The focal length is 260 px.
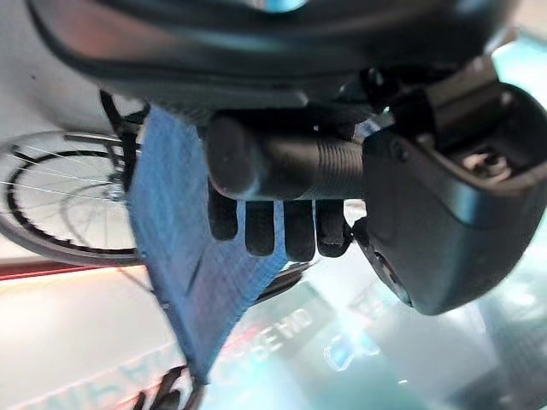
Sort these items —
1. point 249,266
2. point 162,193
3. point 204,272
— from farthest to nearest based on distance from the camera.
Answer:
point 162,193, point 204,272, point 249,266

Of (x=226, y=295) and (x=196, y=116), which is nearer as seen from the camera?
(x=196, y=116)

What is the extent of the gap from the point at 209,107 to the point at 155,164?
17.63 inches

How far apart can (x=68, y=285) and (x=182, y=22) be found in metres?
1.24

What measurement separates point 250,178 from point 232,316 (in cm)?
26.7

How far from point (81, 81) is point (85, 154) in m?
0.17

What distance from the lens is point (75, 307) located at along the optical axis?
0.91 m

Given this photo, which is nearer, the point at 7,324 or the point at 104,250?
the point at 104,250

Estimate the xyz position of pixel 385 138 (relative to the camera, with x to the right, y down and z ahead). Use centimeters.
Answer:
(2.3, -1.7, 6.1)

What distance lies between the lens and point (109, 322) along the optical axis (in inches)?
37.11

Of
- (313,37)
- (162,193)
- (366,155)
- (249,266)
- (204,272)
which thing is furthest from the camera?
(162,193)

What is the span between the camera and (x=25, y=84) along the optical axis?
0.55 meters

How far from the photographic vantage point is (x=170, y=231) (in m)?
0.42

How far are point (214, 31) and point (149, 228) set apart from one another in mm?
504

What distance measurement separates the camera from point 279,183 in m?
0.08

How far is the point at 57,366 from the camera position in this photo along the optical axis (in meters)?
0.76

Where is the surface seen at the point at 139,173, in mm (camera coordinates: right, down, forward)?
(-285, -75, 508)

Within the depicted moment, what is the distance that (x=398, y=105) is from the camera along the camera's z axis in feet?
0.18

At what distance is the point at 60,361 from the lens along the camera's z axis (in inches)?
30.50

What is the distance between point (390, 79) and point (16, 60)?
0.79 m

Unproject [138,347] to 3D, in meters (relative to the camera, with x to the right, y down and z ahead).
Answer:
(-0.532, 0.484, 0.934)

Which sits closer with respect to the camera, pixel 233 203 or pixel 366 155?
pixel 366 155

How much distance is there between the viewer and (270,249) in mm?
151
